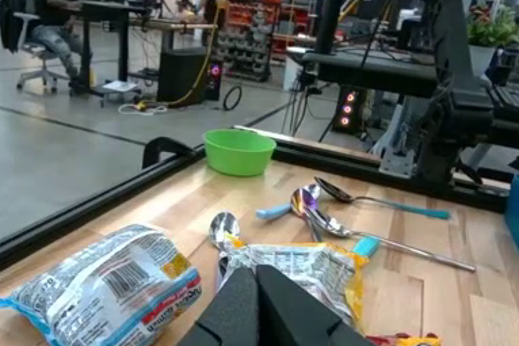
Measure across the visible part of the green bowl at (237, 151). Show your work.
Physical span ≈ 10.7 cm
Opposite edges: (206, 152), (273, 152)
Span in the image = 273 - 206 = 67 px
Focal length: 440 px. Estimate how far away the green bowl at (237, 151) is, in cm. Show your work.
Depth = focal length · physical span / span in the image = 440 · 10.7 / 67 = 70.3 cm
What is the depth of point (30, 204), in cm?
236.8
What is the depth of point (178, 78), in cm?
432.9
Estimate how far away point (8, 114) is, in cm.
381.4
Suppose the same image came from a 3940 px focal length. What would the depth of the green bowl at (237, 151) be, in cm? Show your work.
Depth = focal length · physical span / span in the image = 3940 · 10.7 / 67 = 629.2 cm
